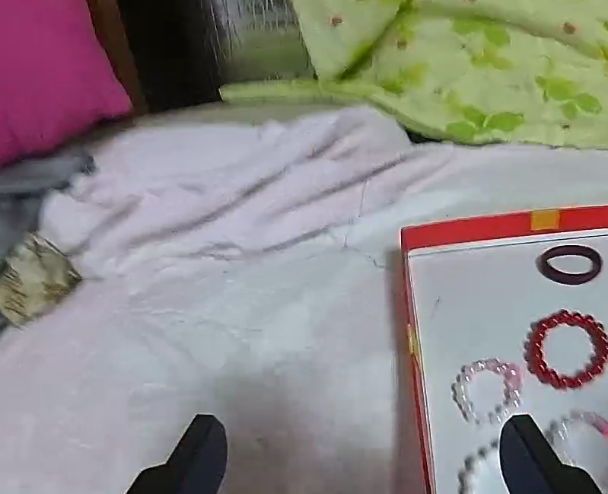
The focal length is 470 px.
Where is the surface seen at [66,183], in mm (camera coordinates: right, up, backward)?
(-322, 93, -572)

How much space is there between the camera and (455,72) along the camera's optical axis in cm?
66.0

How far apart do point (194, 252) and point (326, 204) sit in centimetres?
15.1

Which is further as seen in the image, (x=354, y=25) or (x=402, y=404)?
(x=354, y=25)

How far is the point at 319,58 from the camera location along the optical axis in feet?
2.484

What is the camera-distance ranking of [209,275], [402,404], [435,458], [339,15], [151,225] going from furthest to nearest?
[339,15] > [151,225] > [209,275] > [402,404] > [435,458]

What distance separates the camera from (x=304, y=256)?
17.81 inches

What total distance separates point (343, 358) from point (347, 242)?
16.0 cm

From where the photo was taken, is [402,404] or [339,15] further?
[339,15]

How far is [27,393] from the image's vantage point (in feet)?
1.212

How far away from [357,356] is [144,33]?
77.5cm

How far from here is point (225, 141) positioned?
1.781 ft

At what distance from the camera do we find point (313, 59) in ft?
2.498

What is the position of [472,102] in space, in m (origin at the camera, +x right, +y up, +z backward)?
(0.236, 0.214, -0.620)

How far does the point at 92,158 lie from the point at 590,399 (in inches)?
25.03

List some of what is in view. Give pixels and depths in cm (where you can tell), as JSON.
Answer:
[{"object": "clear bead bracelet", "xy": [486, 388]}, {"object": "red bead bracelet", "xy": [568, 350]}, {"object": "bed", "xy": [224, 312], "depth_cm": 40.1}, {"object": "red-rimmed tray", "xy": [543, 218], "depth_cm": 35.8}]

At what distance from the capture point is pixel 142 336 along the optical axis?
0.396m

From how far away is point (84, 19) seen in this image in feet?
2.008
